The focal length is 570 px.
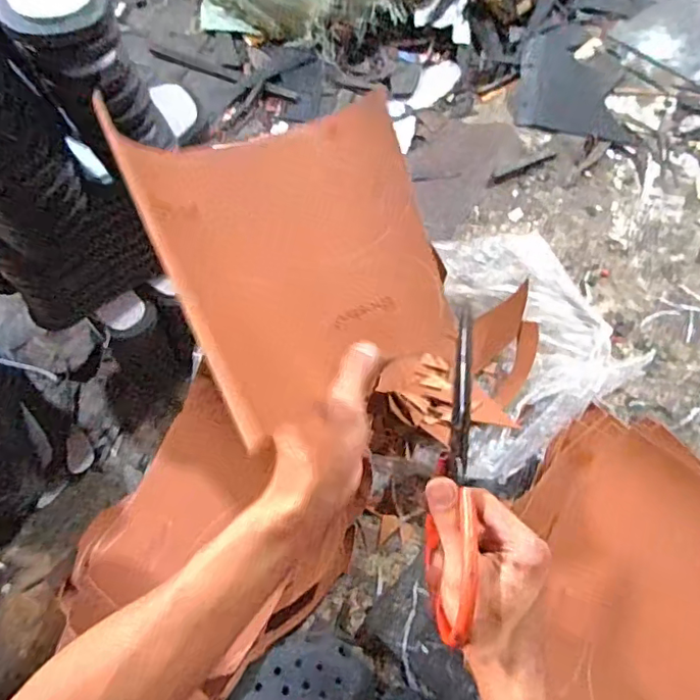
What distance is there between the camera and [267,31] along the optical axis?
37.40 inches

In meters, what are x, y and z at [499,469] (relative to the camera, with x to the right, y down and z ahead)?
(0.157, 0.126, 0.599)

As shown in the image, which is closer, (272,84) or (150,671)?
(150,671)

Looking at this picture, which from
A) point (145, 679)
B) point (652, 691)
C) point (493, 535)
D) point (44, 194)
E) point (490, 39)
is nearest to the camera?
point (145, 679)

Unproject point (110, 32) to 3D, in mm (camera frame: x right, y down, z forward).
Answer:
(-161, -214, 382)

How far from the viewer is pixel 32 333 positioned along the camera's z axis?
0.77 metres

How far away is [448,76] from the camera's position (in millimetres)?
927

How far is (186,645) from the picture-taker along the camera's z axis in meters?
0.34

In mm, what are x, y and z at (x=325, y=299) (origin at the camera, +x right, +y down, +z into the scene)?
(-17, -35, 389)

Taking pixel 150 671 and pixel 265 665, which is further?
pixel 265 665

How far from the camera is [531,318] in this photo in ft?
2.25

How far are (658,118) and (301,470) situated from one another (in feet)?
2.62

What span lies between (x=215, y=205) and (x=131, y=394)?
1.533 ft

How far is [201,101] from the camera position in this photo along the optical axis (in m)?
0.89

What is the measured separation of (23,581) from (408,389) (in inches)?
19.51

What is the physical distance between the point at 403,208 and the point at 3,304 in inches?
24.87

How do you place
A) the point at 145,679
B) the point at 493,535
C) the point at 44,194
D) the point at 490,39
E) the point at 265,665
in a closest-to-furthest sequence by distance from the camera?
the point at 145,679, the point at 493,535, the point at 44,194, the point at 265,665, the point at 490,39

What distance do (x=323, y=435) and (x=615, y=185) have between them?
2.161 ft

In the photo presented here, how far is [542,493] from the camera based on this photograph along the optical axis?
55.0 centimetres

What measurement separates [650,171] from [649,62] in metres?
0.21

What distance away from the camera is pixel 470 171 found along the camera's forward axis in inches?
31.74

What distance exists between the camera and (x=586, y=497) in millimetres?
538

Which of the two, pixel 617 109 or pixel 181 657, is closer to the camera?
pixel 181 657
